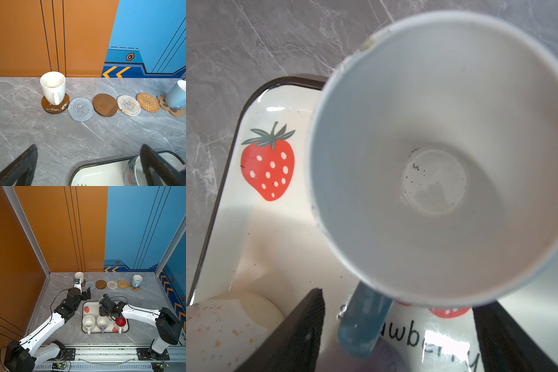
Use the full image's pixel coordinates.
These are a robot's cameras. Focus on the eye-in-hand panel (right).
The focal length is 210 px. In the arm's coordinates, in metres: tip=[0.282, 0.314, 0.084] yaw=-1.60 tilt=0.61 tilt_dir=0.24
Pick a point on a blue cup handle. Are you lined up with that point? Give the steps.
Blue cup handle: pixel (362, 321)
Going straight down, the gripper lands at: (399, 299)
Offset right in the image ≈ -0.010 m
Offset up in the image ≈ 0.001 m
Image right, in the arm's axes = (cos(yaw), sin(yaw)) = (cos(-1.60), sin(-1.60)) = (-0.029, -1.000)
Image up, in the arm's axes = (-sin(yaw), cos(yaw)) = (1.000, -0.029)
Move = offset right · image right + offset up · image up = -0.010 · (-0.029, -1.000) + 0.001 · (1.000, -0.029) = (0.001, 0.010) m
Goal = tip + move = (0.282, 0.314) + (0.001, 0.010) = (0.283, 0.324) m
Distance to move = √(0.001² + 0.010²) = 0.010 m
Lined up (within 0.02 m)? 0.010 < 0.02, so yes
